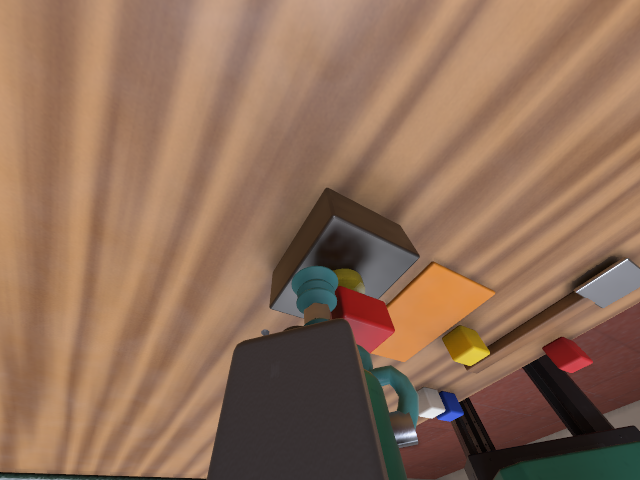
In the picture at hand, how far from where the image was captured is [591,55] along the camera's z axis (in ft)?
0.464

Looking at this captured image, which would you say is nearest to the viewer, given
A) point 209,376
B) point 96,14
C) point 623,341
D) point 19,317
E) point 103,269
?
point 96,14

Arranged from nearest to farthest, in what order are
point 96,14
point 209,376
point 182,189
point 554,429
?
point 96,14, point 182,189, point 209,376, point 554,429

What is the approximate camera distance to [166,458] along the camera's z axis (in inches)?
17.94

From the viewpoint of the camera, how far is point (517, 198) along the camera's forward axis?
0.193 m

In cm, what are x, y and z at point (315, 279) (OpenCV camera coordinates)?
(-0.2, 2.0, 12.5)

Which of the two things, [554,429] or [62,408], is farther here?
[554,429]

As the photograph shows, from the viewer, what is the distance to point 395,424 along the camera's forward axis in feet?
0.241

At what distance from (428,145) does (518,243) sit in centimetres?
13.5

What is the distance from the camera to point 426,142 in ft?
0.531

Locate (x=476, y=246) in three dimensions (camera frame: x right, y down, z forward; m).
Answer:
(0.136, 0.006, 0.218)

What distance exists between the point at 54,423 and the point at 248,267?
1.313ft

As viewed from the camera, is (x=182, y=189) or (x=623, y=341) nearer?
(x=182, y=189)

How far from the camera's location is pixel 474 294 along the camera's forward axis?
0.815ft

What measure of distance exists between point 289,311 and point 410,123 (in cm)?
15.1

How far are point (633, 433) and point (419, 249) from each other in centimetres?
106.7

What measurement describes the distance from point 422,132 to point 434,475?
5755 millimetres

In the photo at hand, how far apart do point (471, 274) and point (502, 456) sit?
0.862m

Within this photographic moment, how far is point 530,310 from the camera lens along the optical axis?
11.07 inches

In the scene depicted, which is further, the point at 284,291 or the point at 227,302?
the point at 227,302

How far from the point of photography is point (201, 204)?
0.174 metres

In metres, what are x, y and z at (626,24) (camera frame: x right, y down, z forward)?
(0.164, -0.116, 0.134)

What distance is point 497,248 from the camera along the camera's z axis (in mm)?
222
